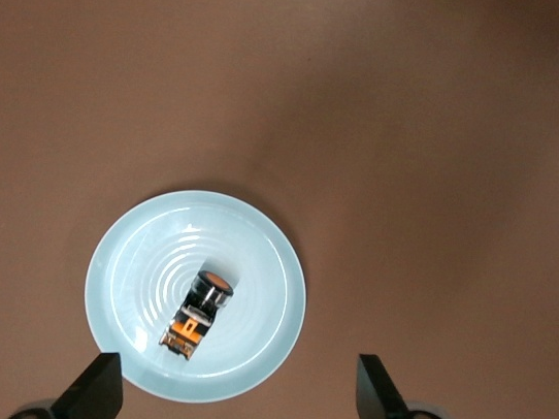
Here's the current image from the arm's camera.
Query: For the switch to reach the plate at x=272, y=242, which vertical direction in the image does it need to move?
a. up b. down
Result: a
Query: Estimate the width of the switch: is it above 0.066 metres?
a. Yes b. No
Result: b
